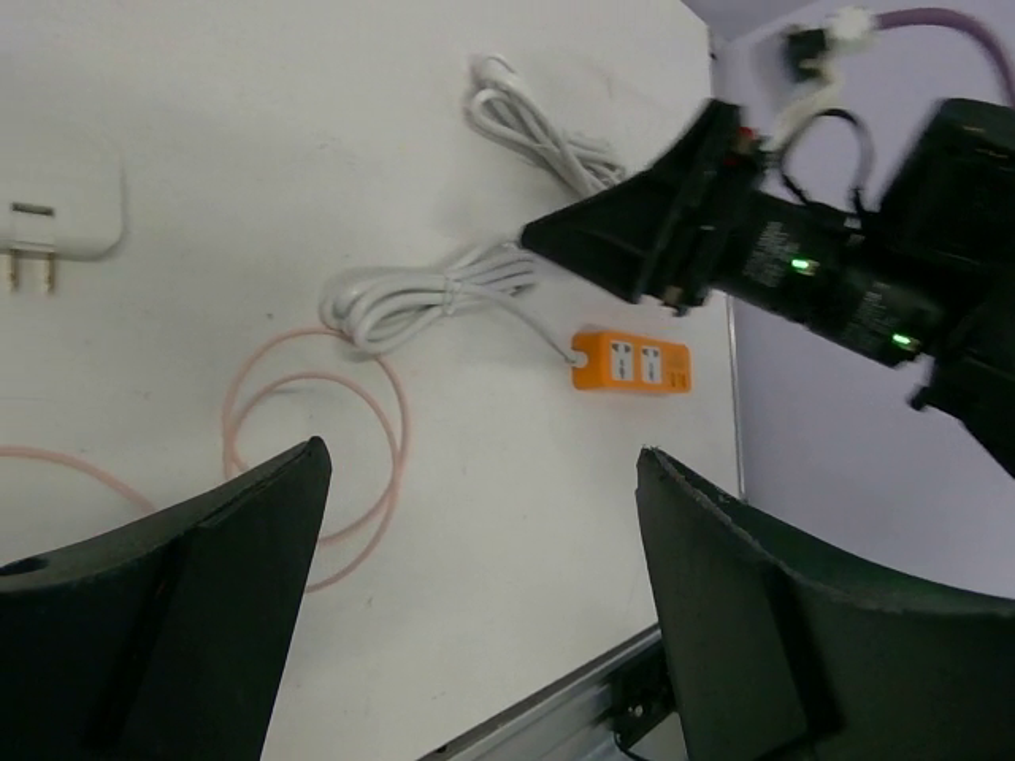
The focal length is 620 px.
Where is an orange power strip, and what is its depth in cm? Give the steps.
Position in the image: (622, 360)
Edges: (630, 390), (633, 335)
Size in pixels = √((633 - 630)² + (390 - 335)²) = 55 px
Real size ≈ 5.0 cm
Distance from the camera = focal length × real size / size in pixels = 620 × 5.0 / 55 = 56.4 cm
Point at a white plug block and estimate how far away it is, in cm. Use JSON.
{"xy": [61, 175], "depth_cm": 26.2}
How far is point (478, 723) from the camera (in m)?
0.44
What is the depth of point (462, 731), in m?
0.43
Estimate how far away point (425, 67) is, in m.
0.43
